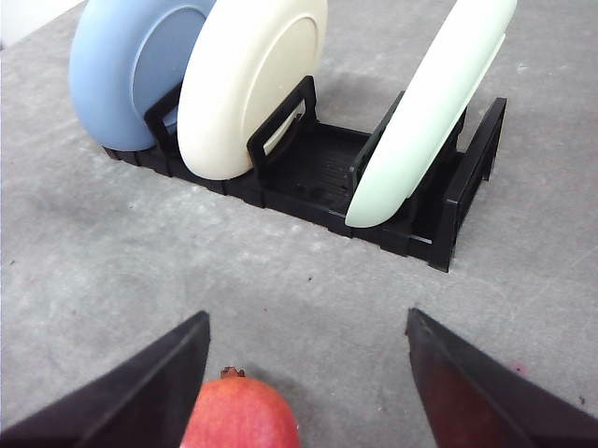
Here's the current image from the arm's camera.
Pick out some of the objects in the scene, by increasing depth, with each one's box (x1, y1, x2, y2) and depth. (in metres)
- red pomegranate: [181, 368, 299, 448], 0.227 m
- cream plate: [178, 0, 327, 180], 0.296 m
- blue plate: [69, 0, 215, 151], 0.359 m
- black dish rack: [105, 77, 506, 272], 0.414 m

